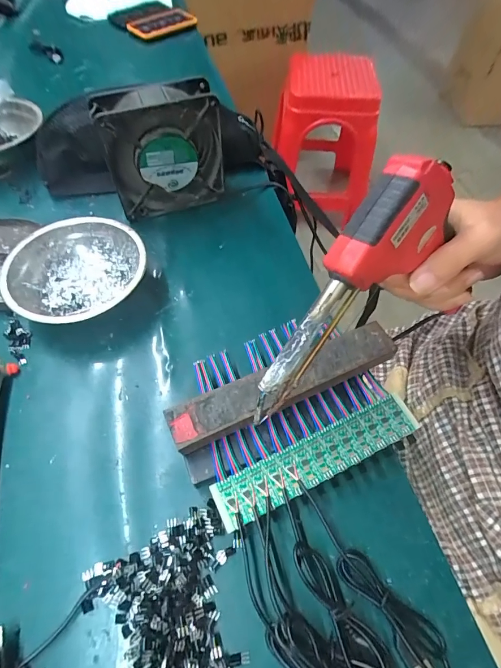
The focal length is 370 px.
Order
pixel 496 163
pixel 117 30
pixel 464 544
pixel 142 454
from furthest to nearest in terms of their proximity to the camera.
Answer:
pixel 496 163 → pixel 117 30 → pixel 464 544 → pixel 142 454

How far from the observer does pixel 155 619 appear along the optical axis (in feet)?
0.739

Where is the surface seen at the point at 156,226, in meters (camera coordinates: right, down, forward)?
(-0.108, -0.124, 0.423)

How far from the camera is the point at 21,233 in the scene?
0.396 meters

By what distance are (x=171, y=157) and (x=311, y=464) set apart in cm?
32.1

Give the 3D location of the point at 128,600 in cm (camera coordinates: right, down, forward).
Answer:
(-7.9, 17.1, 23.5)

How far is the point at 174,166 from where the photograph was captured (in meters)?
0.382

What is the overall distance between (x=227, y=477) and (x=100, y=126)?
1.044 ft

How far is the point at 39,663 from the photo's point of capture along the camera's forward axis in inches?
8.59

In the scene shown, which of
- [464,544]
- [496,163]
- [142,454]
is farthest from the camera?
[496,163]

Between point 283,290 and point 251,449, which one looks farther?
point 283,290

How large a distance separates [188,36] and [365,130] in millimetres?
695

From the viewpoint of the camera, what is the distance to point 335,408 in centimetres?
29.3

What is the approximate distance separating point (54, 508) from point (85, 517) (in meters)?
0.024

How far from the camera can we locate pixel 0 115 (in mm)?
483

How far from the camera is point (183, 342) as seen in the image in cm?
34.3

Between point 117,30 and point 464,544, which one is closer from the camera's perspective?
point 464,544

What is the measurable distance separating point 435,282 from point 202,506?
0.741ft

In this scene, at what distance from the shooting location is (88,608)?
233 millimetres

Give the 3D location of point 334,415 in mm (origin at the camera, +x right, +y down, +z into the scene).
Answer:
(66, 64, 289)

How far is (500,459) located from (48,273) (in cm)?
43.5

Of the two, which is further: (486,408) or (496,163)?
(496,163)

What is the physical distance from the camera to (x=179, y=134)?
36.4 centimetres
